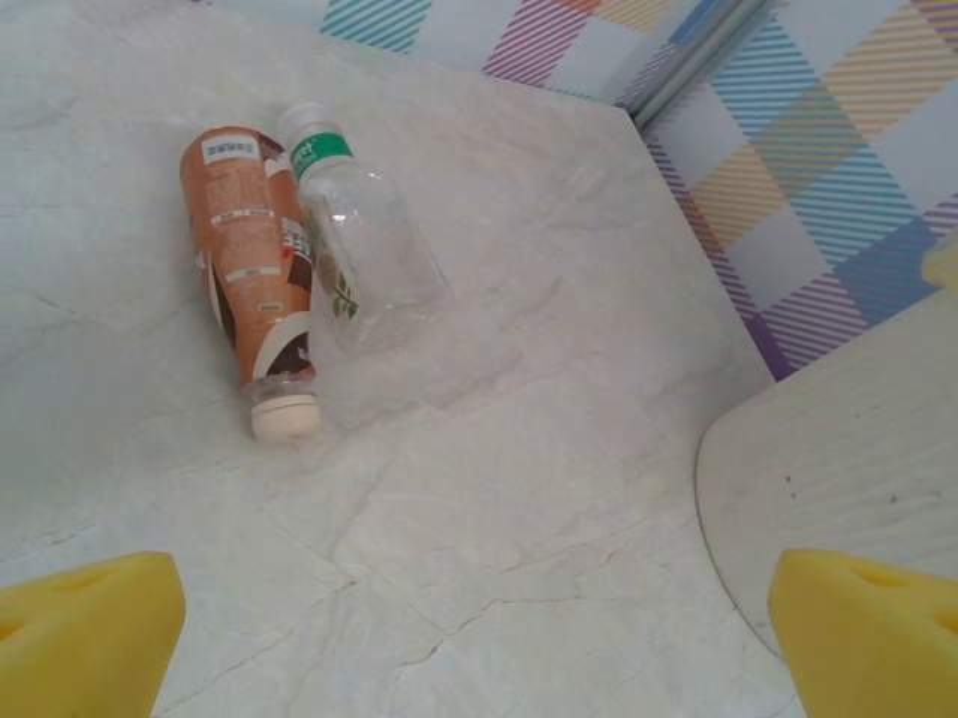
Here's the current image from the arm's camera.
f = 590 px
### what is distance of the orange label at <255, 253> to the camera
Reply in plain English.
It's roughly 28.8 centimeters from the lens.

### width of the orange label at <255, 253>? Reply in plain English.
About 5.5 centimeters across.

